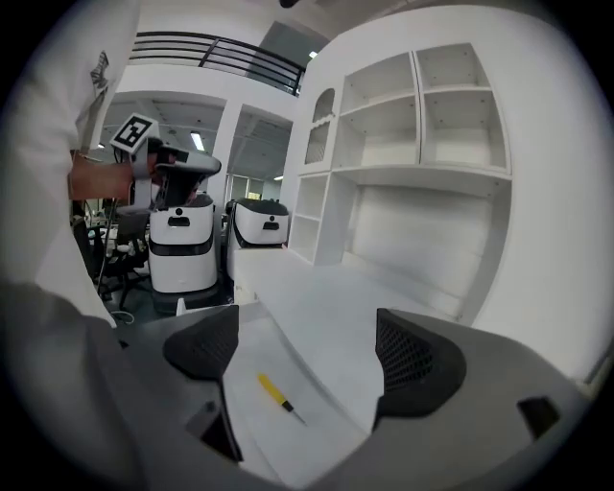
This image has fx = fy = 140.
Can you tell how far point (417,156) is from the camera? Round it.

36 cm

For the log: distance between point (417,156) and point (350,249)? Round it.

66 cm

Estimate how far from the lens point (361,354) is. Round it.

27 cm

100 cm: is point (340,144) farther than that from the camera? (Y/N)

N

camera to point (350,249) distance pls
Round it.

92 cm

